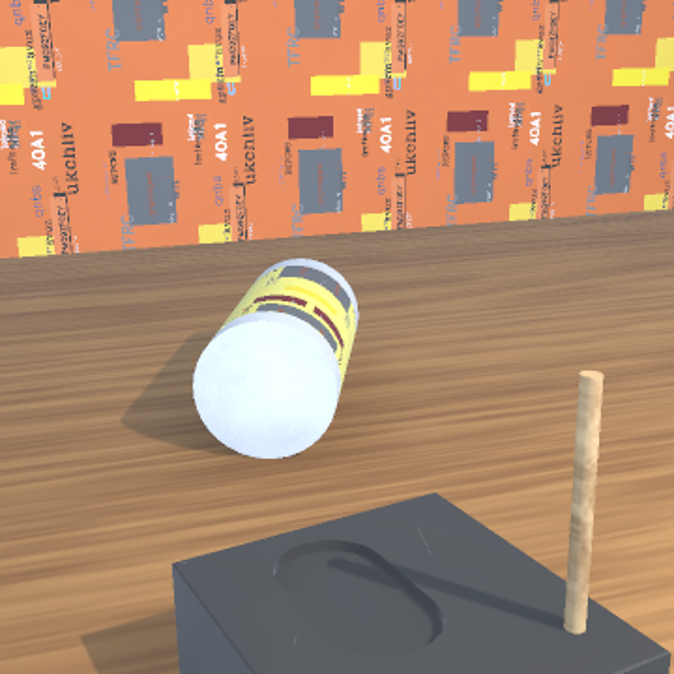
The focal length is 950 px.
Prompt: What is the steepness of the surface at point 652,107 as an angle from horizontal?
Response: Around 90°

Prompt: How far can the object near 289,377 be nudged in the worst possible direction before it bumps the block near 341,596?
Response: Around 10.4 cm

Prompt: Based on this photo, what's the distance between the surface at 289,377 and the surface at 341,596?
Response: Around 15.4 cm

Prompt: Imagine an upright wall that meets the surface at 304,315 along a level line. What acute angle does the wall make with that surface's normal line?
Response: Around 28°

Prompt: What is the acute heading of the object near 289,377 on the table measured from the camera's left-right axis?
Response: Around 85°

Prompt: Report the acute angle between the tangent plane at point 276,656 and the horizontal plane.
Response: Around 0°

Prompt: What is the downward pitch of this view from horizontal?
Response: Around 17°

